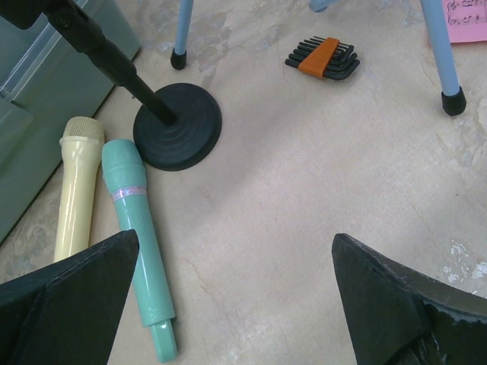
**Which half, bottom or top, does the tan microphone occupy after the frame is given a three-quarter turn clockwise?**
bottom

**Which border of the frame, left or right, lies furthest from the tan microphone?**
right

